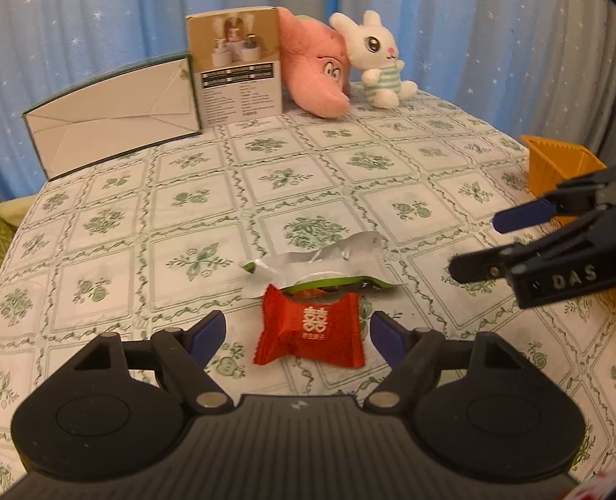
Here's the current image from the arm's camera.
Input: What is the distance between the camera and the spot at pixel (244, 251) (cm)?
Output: 23.2
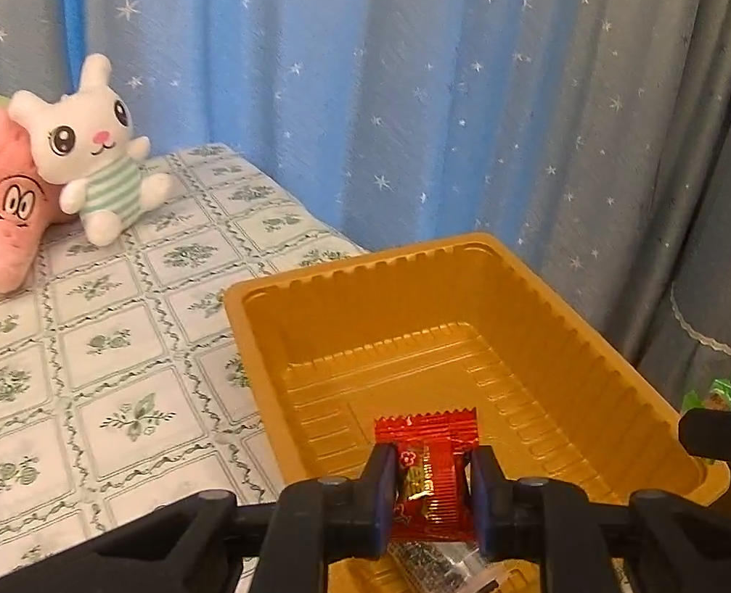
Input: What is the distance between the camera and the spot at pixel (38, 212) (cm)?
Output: 49.4
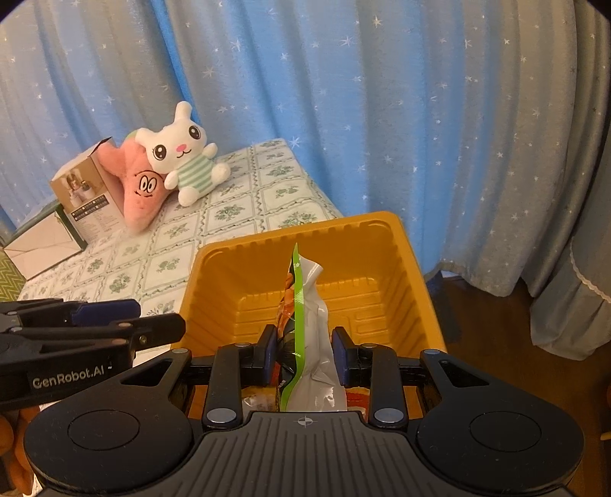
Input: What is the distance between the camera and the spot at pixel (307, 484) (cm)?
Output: 3.8
